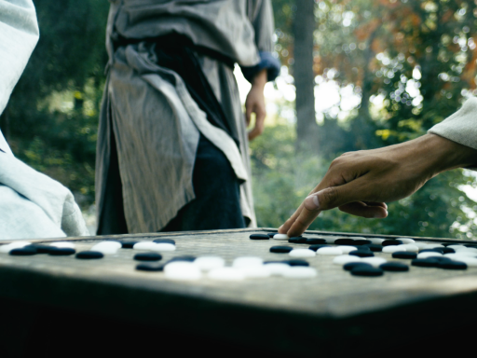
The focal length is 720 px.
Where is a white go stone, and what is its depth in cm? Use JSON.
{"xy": [182, 270], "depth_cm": 40.1}
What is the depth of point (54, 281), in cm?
39.9
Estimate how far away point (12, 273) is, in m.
0.414
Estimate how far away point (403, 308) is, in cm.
35.5
